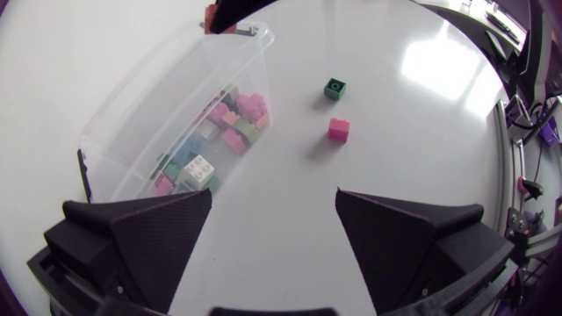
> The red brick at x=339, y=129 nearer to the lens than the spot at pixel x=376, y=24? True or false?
True
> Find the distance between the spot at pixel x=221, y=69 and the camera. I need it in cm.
About 17.9 centimetres
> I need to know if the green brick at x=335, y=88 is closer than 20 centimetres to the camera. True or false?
False
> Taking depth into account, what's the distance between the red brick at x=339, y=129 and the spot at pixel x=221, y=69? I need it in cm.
About 18.8 centimetres
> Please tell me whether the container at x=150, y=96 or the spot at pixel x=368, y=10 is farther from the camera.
The spot at pixel x=368, y=10
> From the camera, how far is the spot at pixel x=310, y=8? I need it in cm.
About 55.7 centimetres
